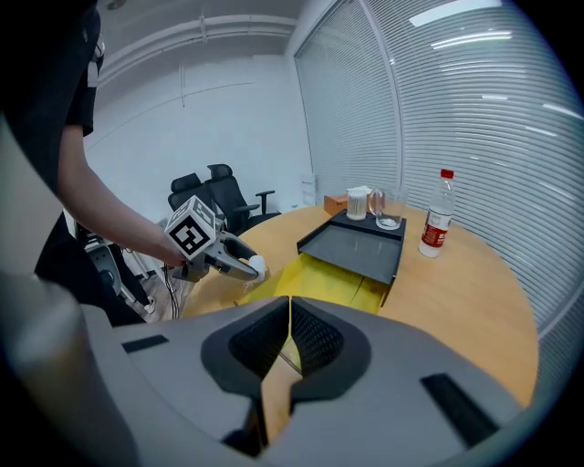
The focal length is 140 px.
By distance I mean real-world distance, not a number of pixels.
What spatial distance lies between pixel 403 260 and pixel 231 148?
6.032 feet

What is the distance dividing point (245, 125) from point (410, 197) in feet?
5.832

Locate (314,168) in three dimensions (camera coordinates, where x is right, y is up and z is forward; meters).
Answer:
(0.251, 0.753, 1.572)

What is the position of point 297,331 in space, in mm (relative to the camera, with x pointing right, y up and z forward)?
(3, -74, 88)

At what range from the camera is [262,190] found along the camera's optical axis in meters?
1.713

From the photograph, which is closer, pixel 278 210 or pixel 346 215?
pixel 346 215

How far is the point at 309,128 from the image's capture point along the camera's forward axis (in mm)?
1352

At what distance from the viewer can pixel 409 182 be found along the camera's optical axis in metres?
0.631

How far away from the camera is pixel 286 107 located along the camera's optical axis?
4.532 feet

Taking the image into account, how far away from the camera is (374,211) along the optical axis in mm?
363

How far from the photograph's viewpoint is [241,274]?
0.256m

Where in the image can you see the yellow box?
(320, 284)

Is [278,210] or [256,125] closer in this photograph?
[256,125]

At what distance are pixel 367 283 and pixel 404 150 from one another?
31.50 inches

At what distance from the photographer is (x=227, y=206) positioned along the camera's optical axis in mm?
1296

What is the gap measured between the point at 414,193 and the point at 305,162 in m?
1.396

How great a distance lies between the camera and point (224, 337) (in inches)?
1.85

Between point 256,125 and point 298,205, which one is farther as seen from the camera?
point 298,205
